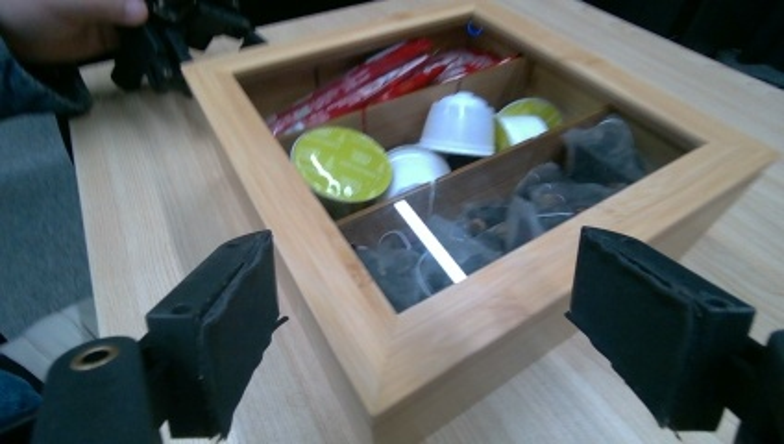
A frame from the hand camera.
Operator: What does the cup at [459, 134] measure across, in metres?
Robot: 0.04 metres
